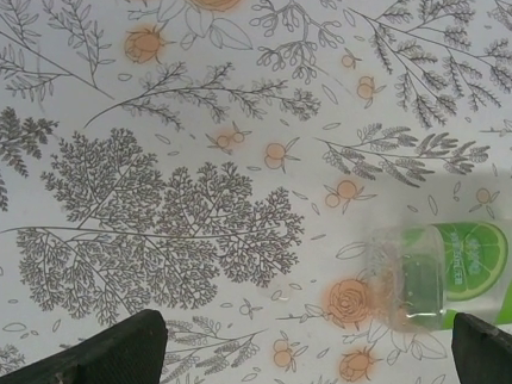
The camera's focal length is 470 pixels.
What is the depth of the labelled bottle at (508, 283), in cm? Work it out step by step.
True span: about 5.4 cm
Opposite edges: (503, 220), (511, 322)
Span in the image = sqrt((511 - 503)^2 + (322 - 220)^2) = 102 px
Distance from the camera = focal length * true span / span in the image = 470 * 5.4 / 102 = 24.9 cm
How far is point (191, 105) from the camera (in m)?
0.263
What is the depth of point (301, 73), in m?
0.274
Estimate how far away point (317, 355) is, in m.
0.281
